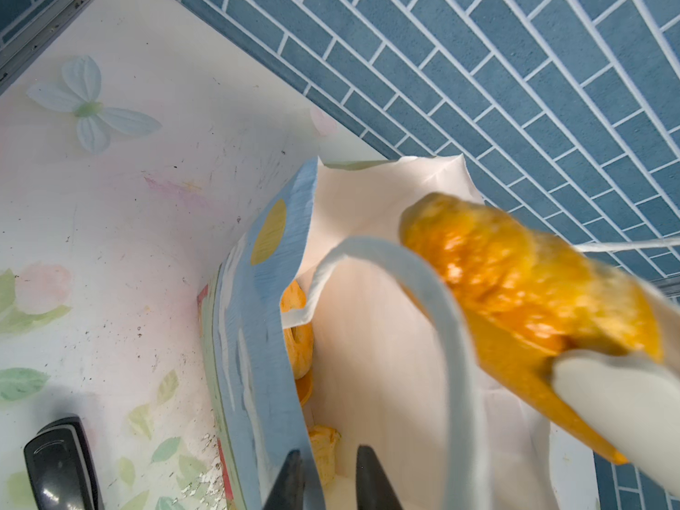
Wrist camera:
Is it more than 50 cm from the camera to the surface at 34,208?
no
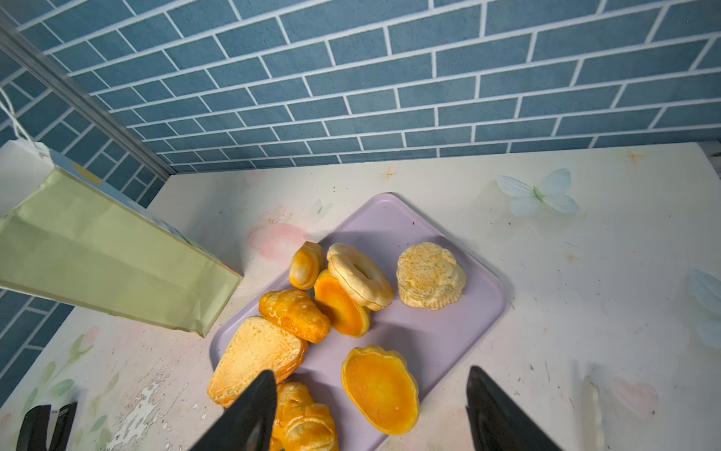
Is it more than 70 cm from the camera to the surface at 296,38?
no
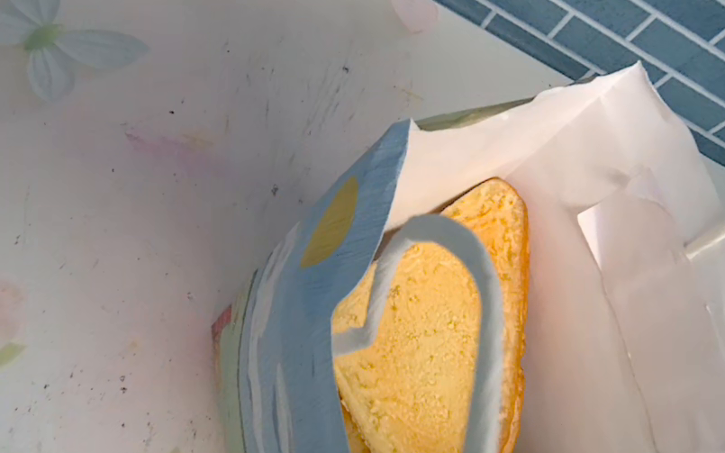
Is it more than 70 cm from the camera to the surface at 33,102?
no
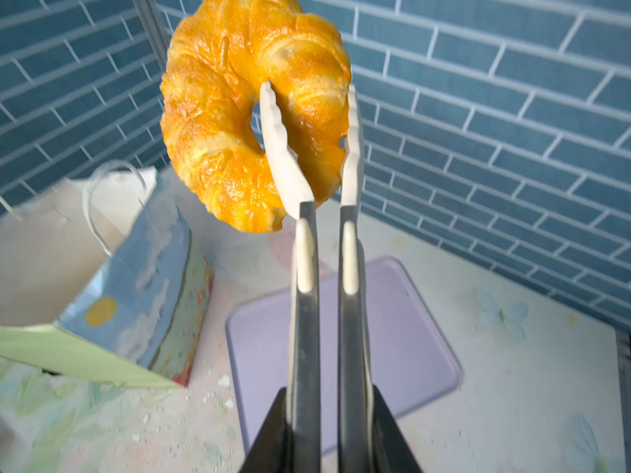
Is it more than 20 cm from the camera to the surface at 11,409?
yes
